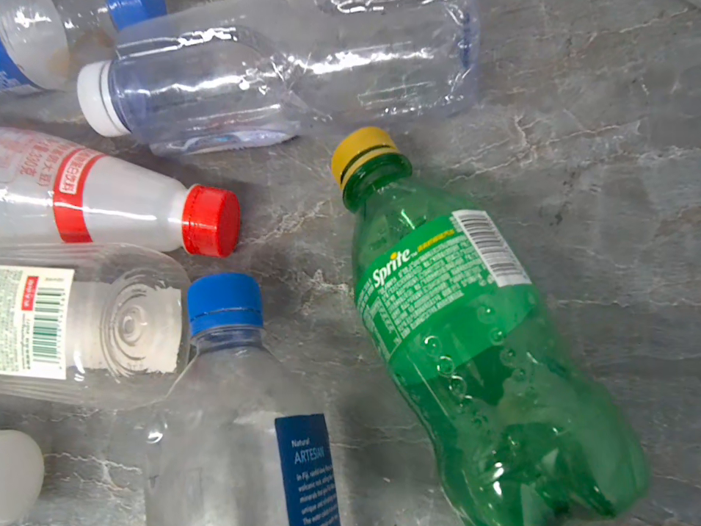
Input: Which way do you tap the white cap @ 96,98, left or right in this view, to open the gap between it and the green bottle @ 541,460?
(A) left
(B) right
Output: A
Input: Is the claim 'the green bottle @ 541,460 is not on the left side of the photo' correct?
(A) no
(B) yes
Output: B
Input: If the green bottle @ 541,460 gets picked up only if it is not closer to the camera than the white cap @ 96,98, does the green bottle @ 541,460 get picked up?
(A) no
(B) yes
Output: A
